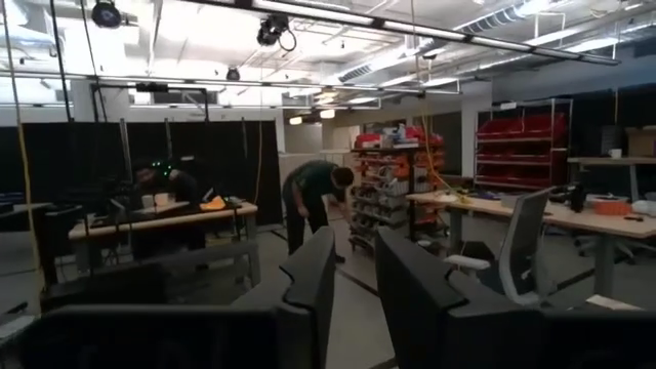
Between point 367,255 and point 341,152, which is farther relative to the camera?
point 341,152

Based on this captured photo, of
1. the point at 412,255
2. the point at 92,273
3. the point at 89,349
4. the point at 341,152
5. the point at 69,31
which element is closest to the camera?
the point at 89,349

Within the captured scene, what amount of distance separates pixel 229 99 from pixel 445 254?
3.770 meters

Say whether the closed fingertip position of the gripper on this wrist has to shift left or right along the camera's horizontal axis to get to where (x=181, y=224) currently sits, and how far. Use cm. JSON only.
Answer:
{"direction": "left", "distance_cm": 119.1}

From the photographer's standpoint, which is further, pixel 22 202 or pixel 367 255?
pixel 367 255

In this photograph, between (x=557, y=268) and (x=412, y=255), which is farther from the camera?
(x=557, y=268)

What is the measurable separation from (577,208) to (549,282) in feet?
1.835

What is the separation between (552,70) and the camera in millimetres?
4632

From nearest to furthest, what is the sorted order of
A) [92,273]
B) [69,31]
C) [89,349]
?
1. [89,349]
2. [92,273]
3. [69,31]

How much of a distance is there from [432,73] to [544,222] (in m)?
3.744

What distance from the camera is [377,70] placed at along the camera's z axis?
507.7 cm

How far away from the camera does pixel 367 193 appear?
3.605m

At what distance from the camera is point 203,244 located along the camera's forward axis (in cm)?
271.6

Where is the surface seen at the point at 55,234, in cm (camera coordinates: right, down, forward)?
(-189.3, 32.4, 226.2)

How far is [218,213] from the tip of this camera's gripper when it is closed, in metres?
2.514

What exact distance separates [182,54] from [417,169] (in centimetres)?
358.6

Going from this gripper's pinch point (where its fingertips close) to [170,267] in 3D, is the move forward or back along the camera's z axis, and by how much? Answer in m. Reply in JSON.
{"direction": "forward", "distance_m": 2.318}

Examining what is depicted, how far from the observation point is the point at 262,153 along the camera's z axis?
4.854 meters

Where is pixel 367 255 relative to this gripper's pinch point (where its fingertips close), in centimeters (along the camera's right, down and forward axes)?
(39.2, 72.3, 348.9)

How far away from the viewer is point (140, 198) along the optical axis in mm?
2691

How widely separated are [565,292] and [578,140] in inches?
77.33

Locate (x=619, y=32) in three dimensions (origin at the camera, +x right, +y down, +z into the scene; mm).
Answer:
(3515, -1882, 3992)

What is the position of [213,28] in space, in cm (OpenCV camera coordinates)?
(-139.6, -190.5, 394.5)

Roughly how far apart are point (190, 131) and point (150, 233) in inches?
81.91

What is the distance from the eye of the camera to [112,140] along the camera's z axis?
3.901m

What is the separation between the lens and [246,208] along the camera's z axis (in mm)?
2598

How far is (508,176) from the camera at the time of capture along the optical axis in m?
4.155
